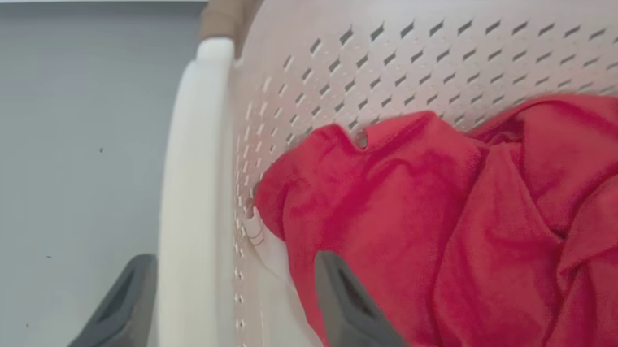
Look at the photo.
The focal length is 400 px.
### What's the camera's distance to the spot at pixel x=488, y=171?
204 millimetres

### Depth check: which is nearer the camera, the spot at pixel x=478, y=13 or the spot at pixel x=341, y=202?
The spot at pixel x=478, y=13

### Between the spot at pixel x=478, y=13 and the spot at pixel x=71, y=58, how far is it?
216 millimetres

### Report the depth value at the spot at pixel x=437, y=221.
210 millimetres

### How far back from the lens is the spot at pixel x=555, y=28?
192 millimetres

